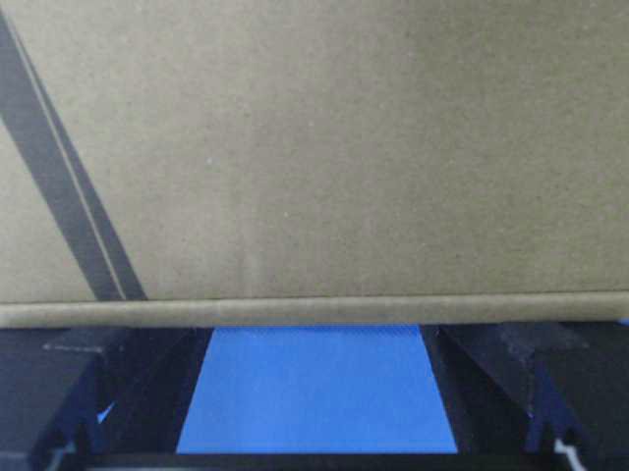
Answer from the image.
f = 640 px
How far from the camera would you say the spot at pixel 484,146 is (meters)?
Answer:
0.08 m
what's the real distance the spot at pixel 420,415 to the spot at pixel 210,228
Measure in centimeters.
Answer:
17 cm
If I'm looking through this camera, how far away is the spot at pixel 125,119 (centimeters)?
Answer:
8 cm
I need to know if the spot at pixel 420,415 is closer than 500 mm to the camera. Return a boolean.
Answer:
true
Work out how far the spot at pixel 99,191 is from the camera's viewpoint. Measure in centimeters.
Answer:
9 cm
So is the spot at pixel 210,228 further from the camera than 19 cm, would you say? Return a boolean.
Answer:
false
